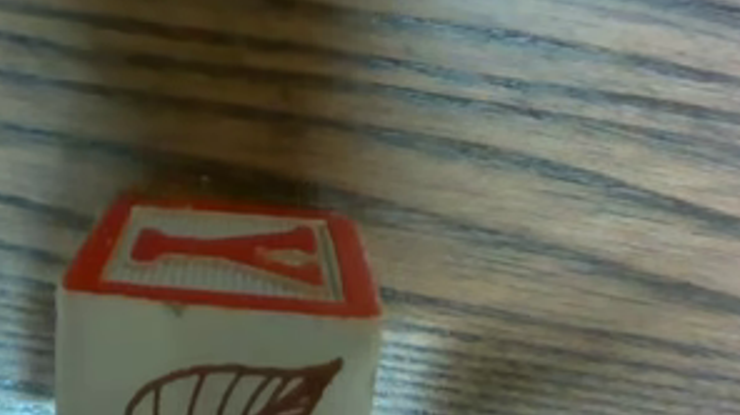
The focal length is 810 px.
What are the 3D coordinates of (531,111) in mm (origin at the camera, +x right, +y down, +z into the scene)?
(18, -11, 100)

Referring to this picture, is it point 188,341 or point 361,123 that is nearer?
point 188,341

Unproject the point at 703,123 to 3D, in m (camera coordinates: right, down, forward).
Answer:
(0.037, -0.010, 0.103)

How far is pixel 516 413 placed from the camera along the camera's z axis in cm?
11.2

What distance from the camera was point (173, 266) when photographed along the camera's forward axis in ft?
0.25

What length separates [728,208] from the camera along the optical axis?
106 millimetres

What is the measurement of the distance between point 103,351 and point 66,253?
3.2cm

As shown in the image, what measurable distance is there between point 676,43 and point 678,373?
4.2cm

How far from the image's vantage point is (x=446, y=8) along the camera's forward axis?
9.5 cm

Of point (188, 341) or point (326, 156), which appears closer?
point (188, 341)

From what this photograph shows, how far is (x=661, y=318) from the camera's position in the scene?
0.11 metres

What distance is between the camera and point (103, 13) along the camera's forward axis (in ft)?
0.30

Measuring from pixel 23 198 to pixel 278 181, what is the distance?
32 mm

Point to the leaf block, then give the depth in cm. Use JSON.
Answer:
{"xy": [213, 403], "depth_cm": 7.3}

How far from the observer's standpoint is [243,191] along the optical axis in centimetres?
9.9

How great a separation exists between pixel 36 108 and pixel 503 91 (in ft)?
0.18

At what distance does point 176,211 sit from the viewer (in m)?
0.09
